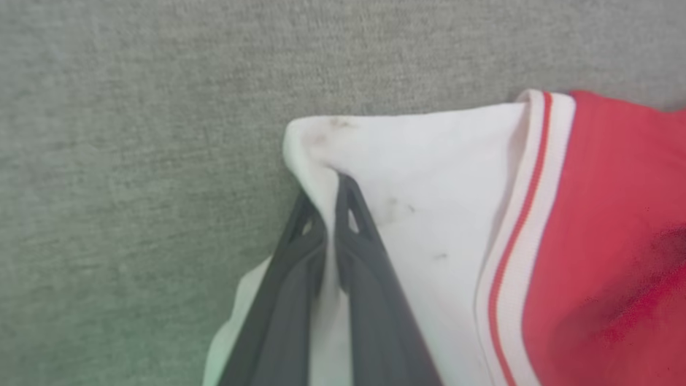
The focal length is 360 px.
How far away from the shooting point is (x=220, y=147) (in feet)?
0.300

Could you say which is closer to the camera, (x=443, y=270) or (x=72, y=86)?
(x=72, y=86)

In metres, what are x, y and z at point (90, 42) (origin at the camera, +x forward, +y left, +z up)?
(0.082, 0.062, 0.036)

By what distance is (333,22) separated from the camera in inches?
3.81

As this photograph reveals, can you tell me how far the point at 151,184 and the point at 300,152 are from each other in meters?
0.038

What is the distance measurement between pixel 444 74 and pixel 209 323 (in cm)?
9.8

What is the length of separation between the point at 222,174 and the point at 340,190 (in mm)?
31

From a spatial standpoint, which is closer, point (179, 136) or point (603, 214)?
point (179, 136)

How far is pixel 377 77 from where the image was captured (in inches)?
3.99

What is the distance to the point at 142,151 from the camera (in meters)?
0.087

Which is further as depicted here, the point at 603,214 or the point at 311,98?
the point at 603,214

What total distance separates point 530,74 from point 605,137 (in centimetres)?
3.6

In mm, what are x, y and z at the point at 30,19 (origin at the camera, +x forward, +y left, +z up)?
(78, 75, 41)

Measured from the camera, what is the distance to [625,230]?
12.8 cm

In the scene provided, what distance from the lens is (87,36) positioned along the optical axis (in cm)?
8.2

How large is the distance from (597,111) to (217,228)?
12.8 cm

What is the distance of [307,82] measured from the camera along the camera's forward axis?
0.096 m

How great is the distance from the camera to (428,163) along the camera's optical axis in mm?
106

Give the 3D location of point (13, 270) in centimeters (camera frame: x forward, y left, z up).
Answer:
(8.2, 7.7, -1.8)

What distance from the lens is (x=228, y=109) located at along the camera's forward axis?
91mm
